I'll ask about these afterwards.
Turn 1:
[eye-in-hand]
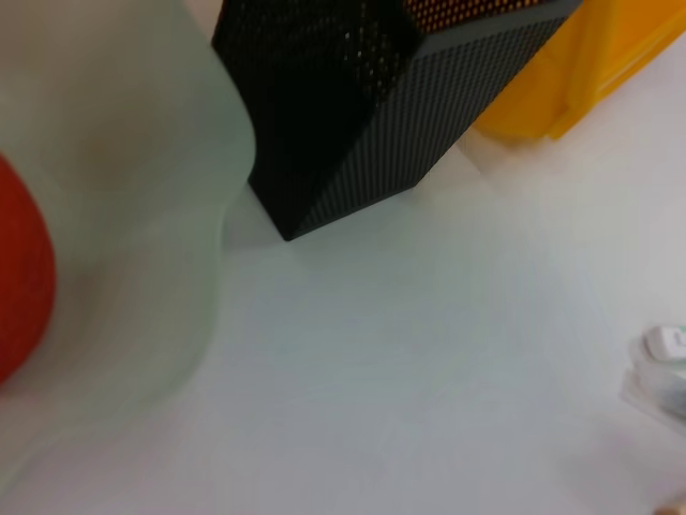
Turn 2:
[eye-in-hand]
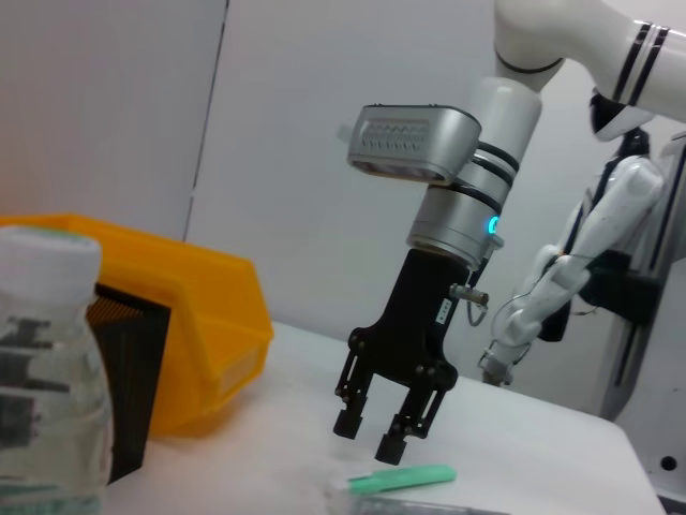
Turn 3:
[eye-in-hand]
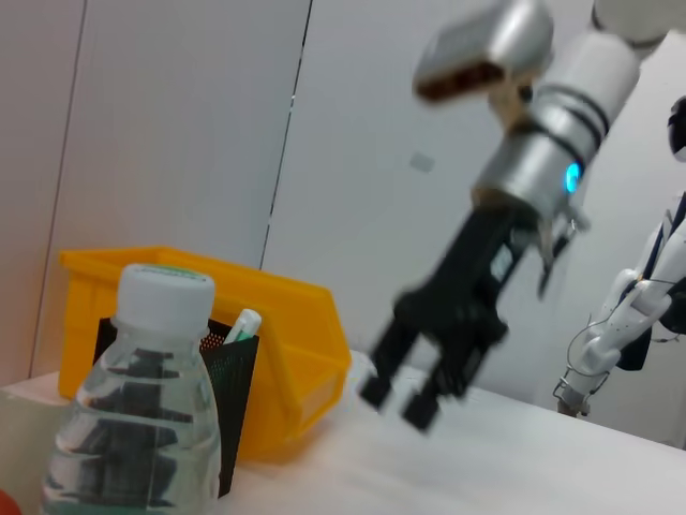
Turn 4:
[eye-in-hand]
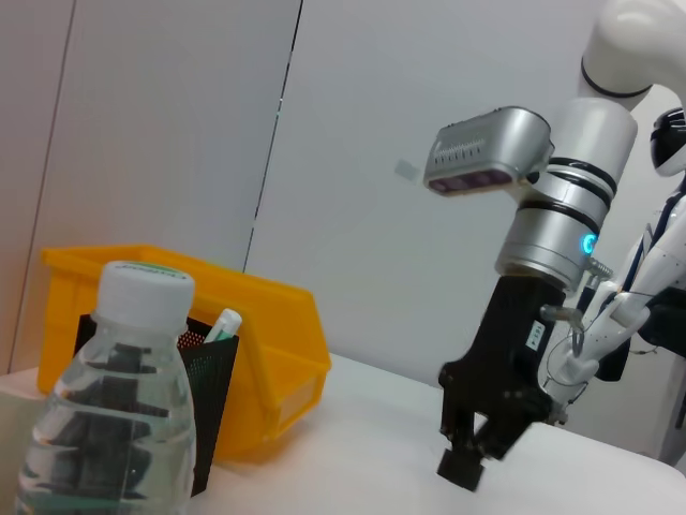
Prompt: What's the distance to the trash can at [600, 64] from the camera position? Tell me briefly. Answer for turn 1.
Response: Estimated at 0.246 meters.

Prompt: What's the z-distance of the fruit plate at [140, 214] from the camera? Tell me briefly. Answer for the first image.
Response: Estimated at 0.219 meters.

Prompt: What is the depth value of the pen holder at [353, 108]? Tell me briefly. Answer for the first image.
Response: That's 0.187 meters.

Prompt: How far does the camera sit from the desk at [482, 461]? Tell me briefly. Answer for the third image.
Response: 0.595 meters.

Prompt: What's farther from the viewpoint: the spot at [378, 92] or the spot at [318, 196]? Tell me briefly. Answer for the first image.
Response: I think the spot at [318, 196].

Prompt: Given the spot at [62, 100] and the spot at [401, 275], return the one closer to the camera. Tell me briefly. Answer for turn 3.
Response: It's the spot at [62, 100].

